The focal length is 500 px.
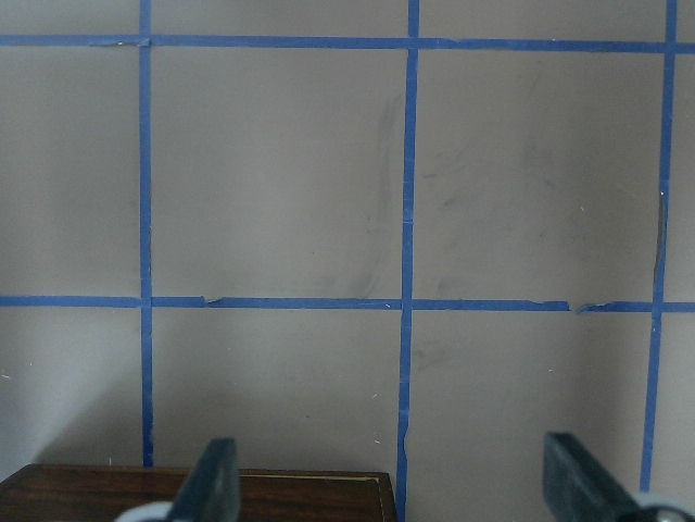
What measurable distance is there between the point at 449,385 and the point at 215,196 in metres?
0.283

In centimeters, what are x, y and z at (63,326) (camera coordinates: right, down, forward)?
(-26.8, 6.0, 47.4)

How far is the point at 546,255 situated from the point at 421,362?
0.509 feet

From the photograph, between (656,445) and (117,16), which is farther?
(656,445)

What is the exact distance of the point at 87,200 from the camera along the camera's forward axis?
465 mm

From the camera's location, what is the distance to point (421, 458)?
0.488 meters

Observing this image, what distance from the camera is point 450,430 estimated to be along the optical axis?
0.486 meters

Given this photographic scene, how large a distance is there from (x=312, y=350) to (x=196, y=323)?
0.368ft

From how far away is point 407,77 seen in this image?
46.0 cm

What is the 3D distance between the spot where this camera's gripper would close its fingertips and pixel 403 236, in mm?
324

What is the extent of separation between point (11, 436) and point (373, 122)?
45.5 cm

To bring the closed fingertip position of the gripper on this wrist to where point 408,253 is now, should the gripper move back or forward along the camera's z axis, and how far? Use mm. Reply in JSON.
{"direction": "forward", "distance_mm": 312}

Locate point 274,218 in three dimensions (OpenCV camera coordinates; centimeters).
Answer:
(-6.9, -4.2, 46.8)

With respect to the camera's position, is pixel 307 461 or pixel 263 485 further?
pixel 307 461

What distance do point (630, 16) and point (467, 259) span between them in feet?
0.871

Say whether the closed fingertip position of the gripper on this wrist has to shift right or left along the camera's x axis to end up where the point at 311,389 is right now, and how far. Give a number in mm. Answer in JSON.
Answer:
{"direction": "left", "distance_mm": 48}

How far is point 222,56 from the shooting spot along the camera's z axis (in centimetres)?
45.7

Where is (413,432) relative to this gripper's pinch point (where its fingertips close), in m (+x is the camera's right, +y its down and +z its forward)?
(0.050, 0.105, 0.325)

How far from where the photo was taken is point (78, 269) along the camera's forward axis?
0.470 meters

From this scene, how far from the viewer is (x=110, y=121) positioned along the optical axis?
0.460m

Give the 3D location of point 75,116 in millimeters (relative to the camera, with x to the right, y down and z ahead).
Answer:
(-249, -133, 459)

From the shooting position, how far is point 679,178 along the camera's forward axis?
470 millimetres

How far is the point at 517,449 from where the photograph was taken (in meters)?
0.488

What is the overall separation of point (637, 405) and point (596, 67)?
1.055 feet
